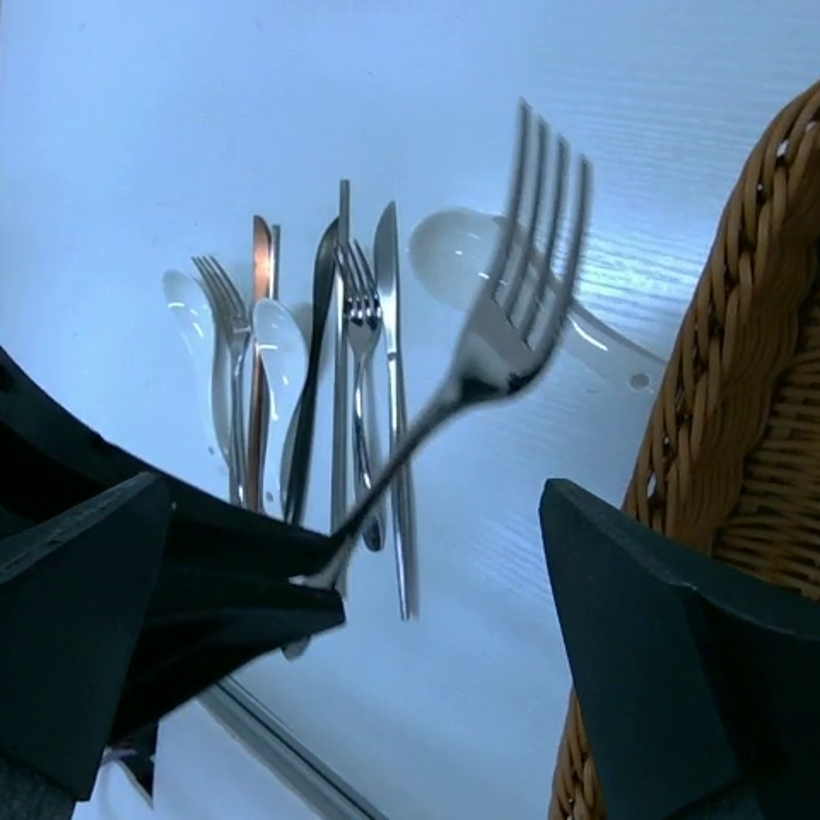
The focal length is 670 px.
Question: In comparison to the brown woven wicker tray at (774, 462), how is the knife at (386, 243) placed relative to the camera: closer or farther?
Answer: farther

Question: The brown woven wicker tray at (774, 462) is fixed in place. Closer to the camera or farther from it: which way does the fork at (228, 303) have to go to reach it?
Answer: closer

Question: If the robot picked up the knife at (386, 243), which horizontal direction would it need to carry it to reach the fork at (228, 303)?
Answer: left

Question: If the goal is clearance from the white ceramic spoon at (281, 342), is the correct sideways move for the gripper right or left?
Answer: right

